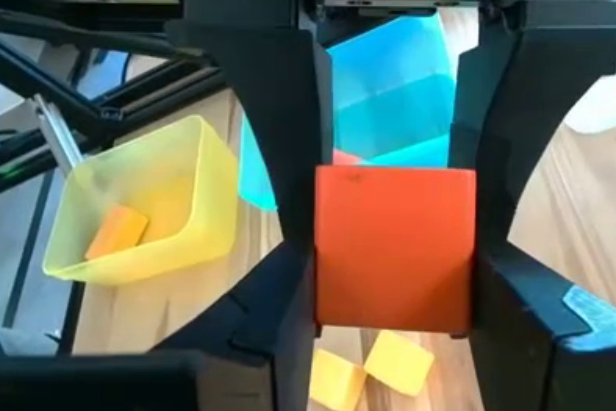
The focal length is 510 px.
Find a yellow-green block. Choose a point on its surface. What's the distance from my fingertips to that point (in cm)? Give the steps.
Where the fingertips would meet: pixel (383, 248), depth: about 10.9 cm
Yellow-green block: pixel (399, 361), depth: about 32.1 cm
Ahead = object depth - fingertip depth = 32.1 - 10.9 = 21.2 cm
Right of the fingertips: about 3.1 cm
Down from the fingertips: about 10.8 cm
Distance = sqrt(ahead^2 + right^2 + down^2) = sqrt(21.2^2 + 3.1^2 + 10.8^2) = 24.0 cm
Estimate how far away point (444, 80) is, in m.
0.45
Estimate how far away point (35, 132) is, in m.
0.73
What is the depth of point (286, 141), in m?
0.11
